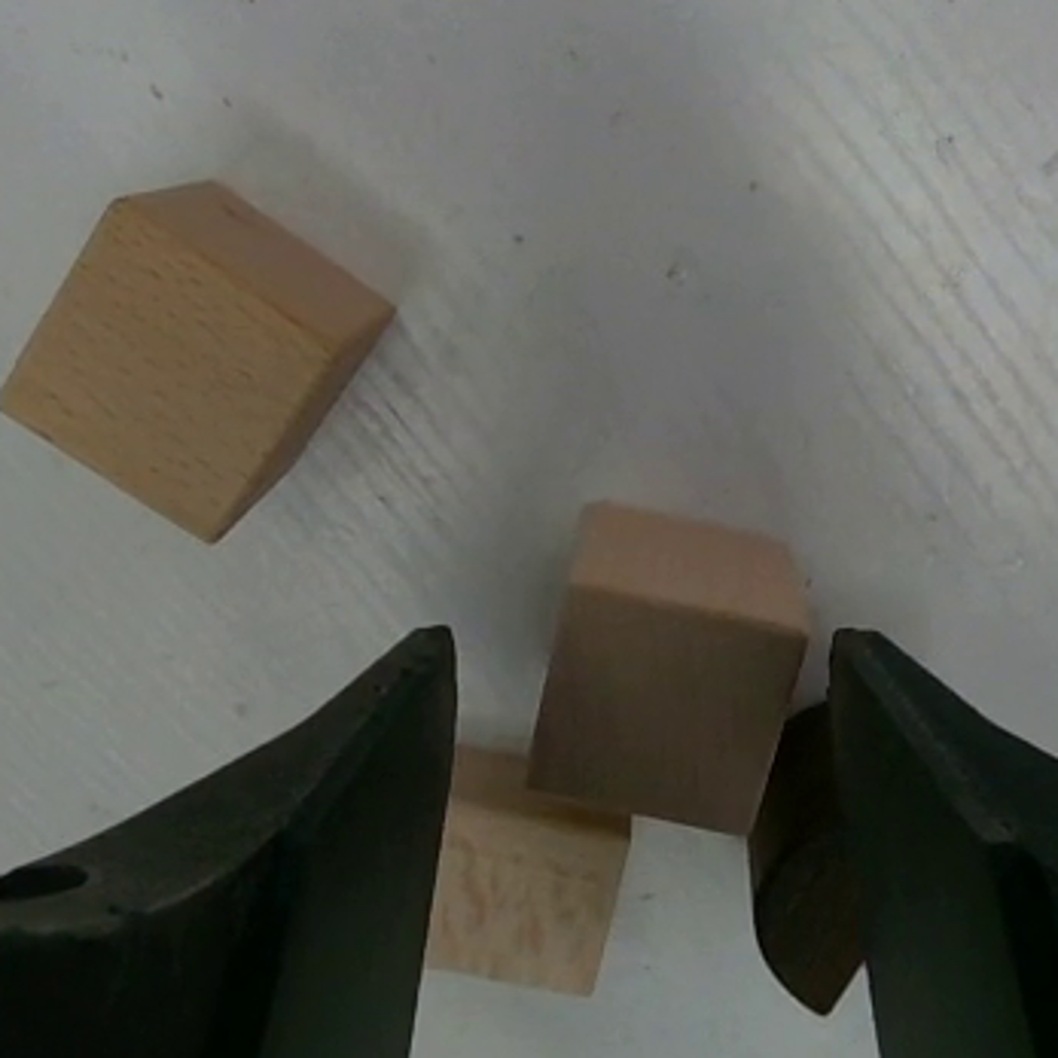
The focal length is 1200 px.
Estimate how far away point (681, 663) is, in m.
0.14
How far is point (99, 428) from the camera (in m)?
0.13
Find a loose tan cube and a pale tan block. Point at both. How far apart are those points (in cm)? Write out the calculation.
Loose tan cube: pixel (196, 352), depth: about 12.9 cm
Pale tan block: pixel (675, 663), depth: about 13.7 cm
Difference in the image plane: about 6.2 cm
Depth difference = 13.7 - 12.9 = 0.8 cm
Distance = sqrt(difference in the image plane^2 + depth difference^2) = sqrt(6.2^2 + 0.8^2) = 6.3 cm
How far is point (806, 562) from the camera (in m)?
0.17
